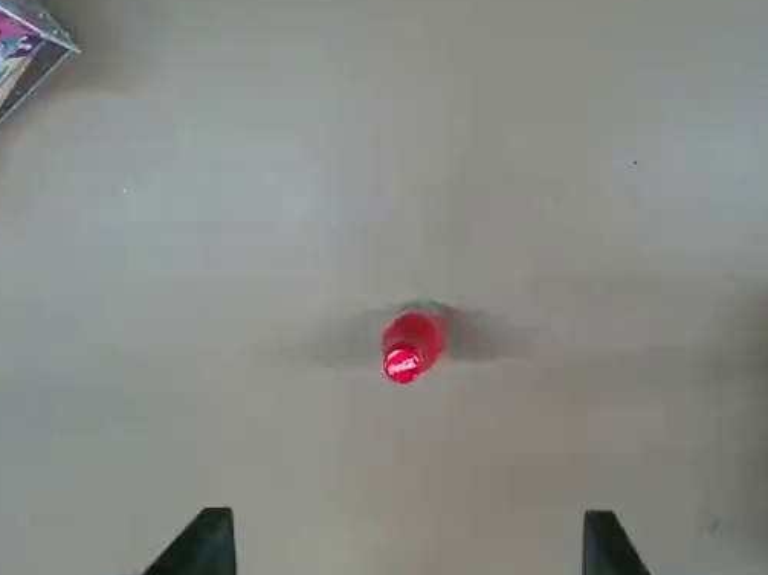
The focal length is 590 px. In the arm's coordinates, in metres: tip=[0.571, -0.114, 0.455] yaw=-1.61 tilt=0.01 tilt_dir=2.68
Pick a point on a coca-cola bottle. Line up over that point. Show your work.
Coca-cola bottle: at (408, 346)
Spot straight below the gripper: (445, 316)
Error right in the image: about -0.025 m
Error up in the image: about -0.004 m
Image right, in the arm's axes = (cos(yaw), sin(yaw)) = (cos(-1.61), sin(-1.61)) = (-0.039, -0.999)
Image up, in the arm's axes = (-sin(yaw), cos(yaw)) = (0.999, -0.039)
Move = error right * image right + error up * image up = -0.025 * (-0.039, -0.999) + (-0.004) * (0.999, -0.039) = (-0.003, 0.025) m
Target = tip + move = (0.571, -0.114) + (-0.003, 0.025) = (0.568, -0.089) m
Distance to move = sqrt((-0.003)^2 + 0.025^2) = 0.025 m
Lined up to begin with (within 0.02 m)? 0.025 >= 0.02, so no
